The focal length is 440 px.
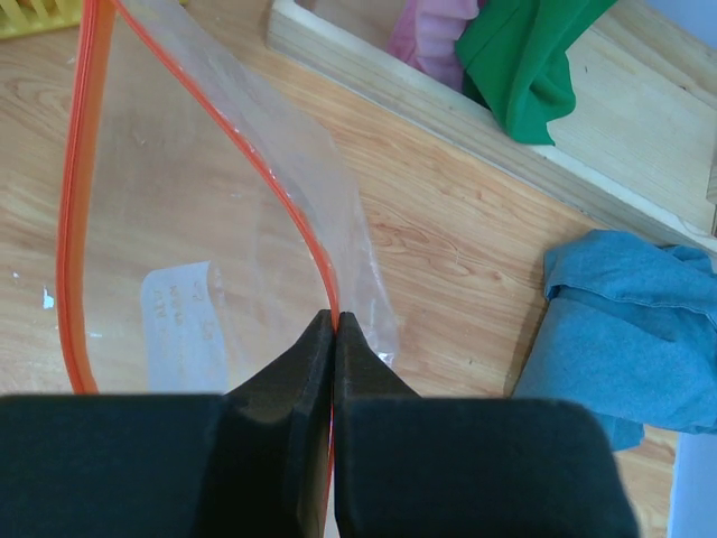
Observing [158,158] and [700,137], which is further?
[700,137]

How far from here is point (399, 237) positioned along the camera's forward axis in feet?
1.333

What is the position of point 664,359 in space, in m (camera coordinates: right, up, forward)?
(0.271, -0.082, 0.378)

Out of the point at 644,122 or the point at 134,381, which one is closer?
the point at 134,381

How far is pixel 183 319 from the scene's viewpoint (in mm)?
340

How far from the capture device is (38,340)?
1.023ft

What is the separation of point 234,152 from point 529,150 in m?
0.266

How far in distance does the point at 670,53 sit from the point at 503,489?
0.668 meters

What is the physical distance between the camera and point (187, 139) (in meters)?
0.360

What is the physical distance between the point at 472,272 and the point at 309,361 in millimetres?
349

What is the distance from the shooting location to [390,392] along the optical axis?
0.080 metres

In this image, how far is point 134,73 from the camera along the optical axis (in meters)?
0.353

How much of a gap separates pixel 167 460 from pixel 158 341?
0.336m

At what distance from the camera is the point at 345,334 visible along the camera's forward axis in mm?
118

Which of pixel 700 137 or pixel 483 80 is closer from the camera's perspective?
pixel 483 80

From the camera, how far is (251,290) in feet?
1.180

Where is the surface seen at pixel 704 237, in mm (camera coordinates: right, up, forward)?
(365, 30, 450)
